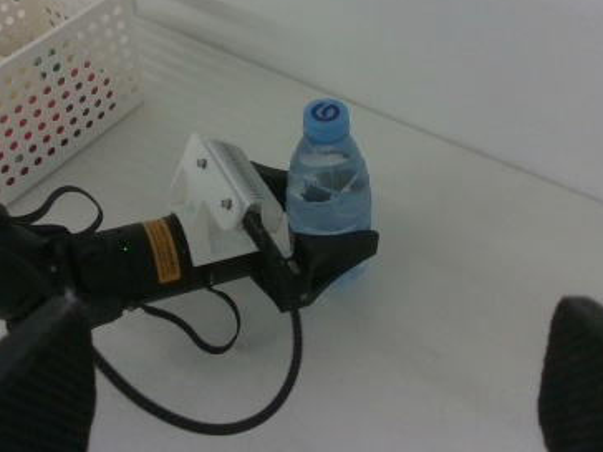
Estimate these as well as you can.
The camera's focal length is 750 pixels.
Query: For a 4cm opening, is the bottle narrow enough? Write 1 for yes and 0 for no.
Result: 0
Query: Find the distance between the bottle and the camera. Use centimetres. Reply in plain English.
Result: 52cm or so.
